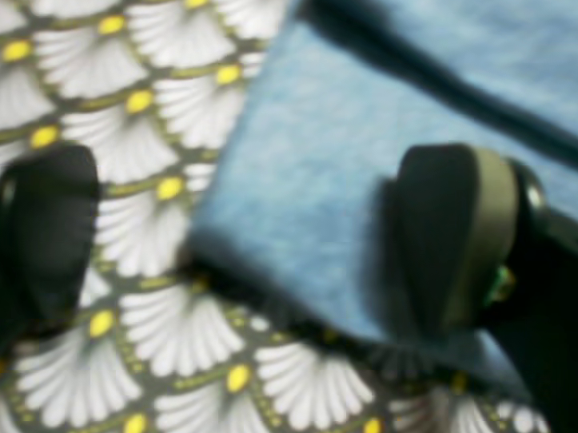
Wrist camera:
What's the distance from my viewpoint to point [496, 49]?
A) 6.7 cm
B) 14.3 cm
B

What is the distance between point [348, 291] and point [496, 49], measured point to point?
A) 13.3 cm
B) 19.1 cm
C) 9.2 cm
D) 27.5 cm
C

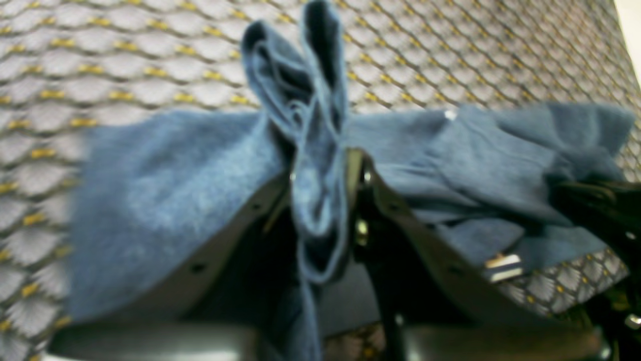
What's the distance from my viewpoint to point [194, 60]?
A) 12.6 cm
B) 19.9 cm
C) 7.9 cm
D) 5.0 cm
B

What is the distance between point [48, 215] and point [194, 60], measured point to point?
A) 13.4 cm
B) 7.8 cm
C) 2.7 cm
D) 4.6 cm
A

